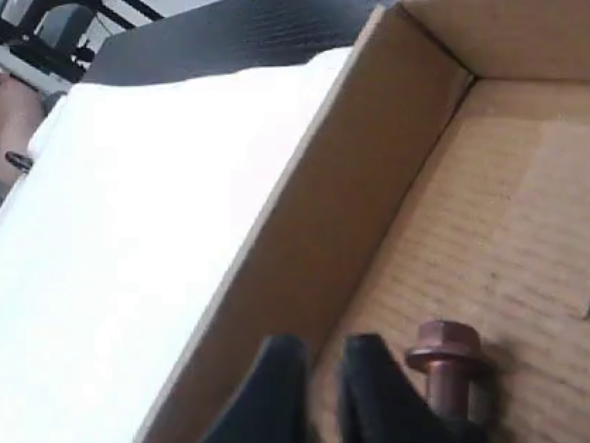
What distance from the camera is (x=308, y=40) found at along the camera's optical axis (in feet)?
1.107

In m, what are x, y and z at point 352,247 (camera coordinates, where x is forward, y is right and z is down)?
(0.215, 0.018, 0.008)

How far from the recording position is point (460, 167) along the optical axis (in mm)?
207

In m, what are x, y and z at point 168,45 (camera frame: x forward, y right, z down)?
(0.506, -0.092, -0.129)

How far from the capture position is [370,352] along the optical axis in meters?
0.111

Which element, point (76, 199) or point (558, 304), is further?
point (76, 199)

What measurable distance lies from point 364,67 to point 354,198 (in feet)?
0.131

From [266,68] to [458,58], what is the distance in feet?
0.517

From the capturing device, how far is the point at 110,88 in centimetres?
55.8

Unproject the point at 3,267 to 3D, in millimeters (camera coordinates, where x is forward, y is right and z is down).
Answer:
(541, -222, 35)

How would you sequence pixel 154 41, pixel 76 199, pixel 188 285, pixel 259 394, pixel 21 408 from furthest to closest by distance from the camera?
pixel 154 41, pixel 76 199, pixel 21 408, pixel 188 285, pixel 259 394

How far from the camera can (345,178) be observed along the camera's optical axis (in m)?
0.210

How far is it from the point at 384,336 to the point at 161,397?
65 mm

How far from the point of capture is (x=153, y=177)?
15.78 inches

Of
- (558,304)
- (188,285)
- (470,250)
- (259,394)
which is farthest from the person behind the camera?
(188,285)

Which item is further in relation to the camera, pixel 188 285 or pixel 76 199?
pixel 76 199

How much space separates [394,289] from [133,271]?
0.623 feet

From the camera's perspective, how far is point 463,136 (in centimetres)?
21.2

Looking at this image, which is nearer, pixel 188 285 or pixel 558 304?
pixel 558 304

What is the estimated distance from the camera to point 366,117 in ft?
0.687

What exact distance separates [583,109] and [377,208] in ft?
0.220

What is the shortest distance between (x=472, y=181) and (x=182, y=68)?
30.1 cm

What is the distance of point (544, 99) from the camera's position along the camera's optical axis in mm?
194
